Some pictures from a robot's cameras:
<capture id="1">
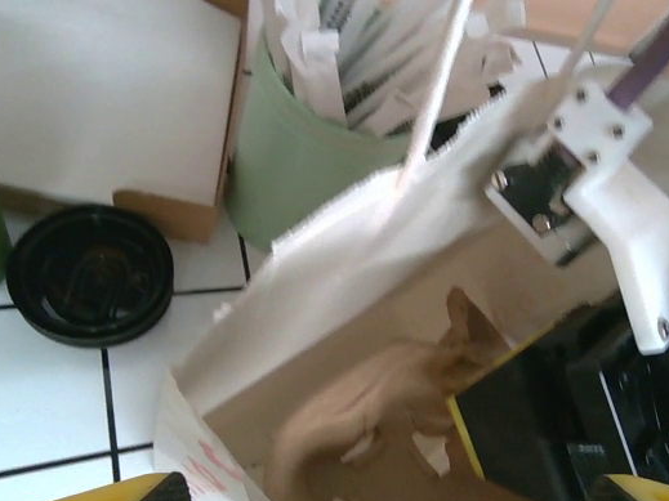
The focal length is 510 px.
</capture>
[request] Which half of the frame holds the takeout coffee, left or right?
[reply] Left.
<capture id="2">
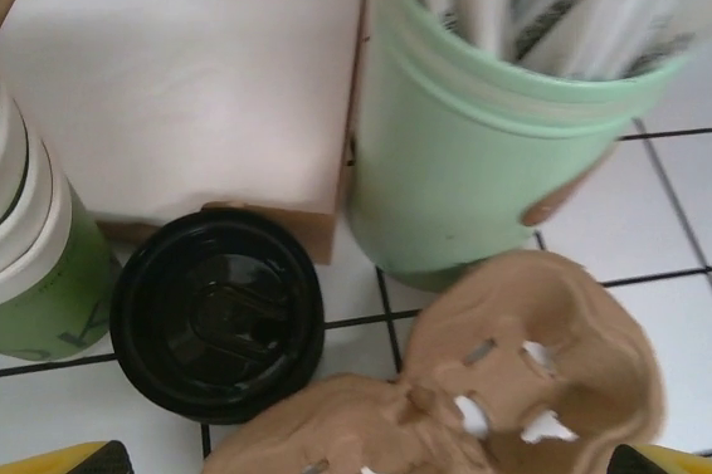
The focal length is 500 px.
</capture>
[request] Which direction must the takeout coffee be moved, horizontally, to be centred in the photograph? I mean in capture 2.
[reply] Right.
